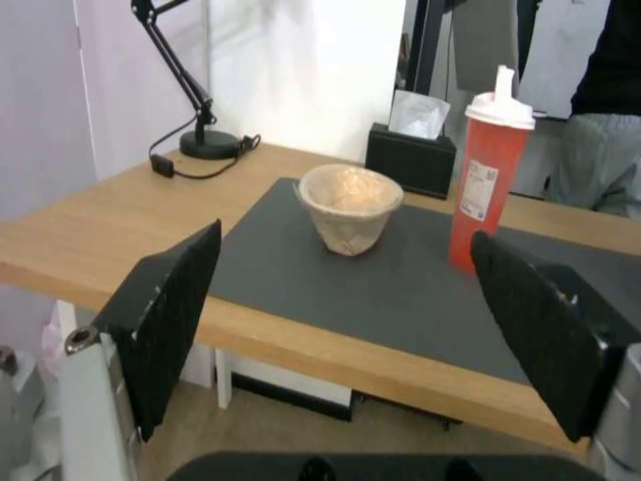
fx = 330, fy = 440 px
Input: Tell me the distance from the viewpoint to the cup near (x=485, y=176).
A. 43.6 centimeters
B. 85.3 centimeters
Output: A.
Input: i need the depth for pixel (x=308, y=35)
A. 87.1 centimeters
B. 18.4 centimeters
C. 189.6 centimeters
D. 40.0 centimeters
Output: A.
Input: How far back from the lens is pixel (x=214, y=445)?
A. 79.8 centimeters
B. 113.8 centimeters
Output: B.
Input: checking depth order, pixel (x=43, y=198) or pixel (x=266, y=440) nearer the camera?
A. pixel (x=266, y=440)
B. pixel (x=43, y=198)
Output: B.
